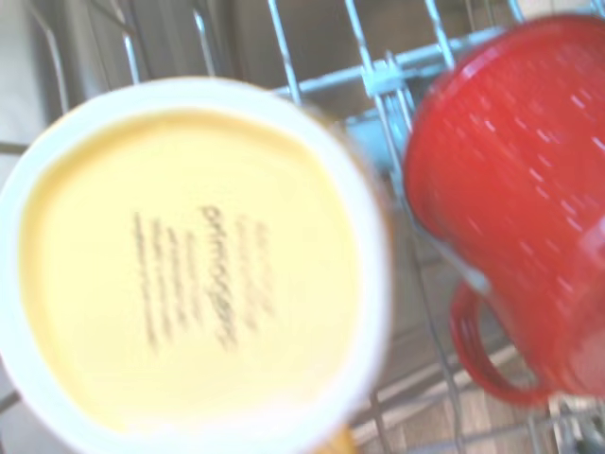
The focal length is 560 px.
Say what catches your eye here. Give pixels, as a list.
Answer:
- red cup (515, 199)

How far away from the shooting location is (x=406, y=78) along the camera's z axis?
0.25 meters
